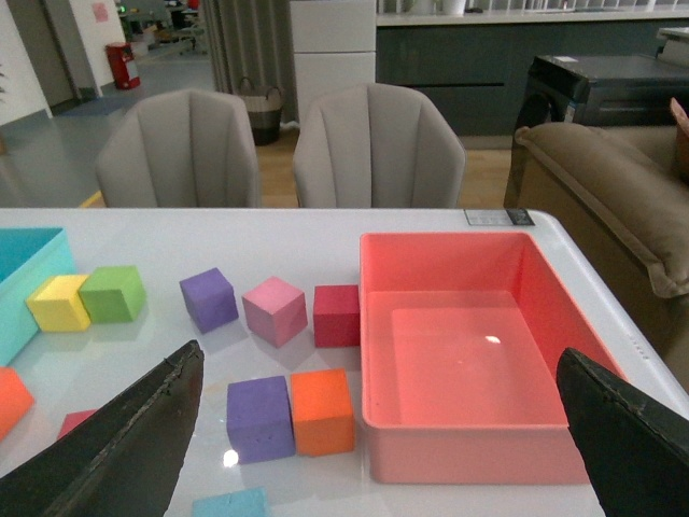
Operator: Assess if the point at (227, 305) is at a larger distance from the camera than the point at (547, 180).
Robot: no
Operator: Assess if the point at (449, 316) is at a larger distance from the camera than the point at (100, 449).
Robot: yes
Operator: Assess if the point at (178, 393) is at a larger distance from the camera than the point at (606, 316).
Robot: no
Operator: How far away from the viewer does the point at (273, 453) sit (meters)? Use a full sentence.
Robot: The z-distance from the camera to the point at (273, 453) is 0.439 m.
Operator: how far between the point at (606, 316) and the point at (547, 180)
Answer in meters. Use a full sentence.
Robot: The actual distance between the point at (606, 316) and the point at (547, 180) is close to 1.049 m.
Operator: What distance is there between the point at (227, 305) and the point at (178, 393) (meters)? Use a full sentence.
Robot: The real-world distance between the point at (227, 305) and the point at (178, 393) is approximately 0.539 m.
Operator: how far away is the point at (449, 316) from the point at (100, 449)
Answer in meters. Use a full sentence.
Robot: In the real scene, the point at (100, 449) and the point at (449, 316) are separated by 0.590 m, point to point.
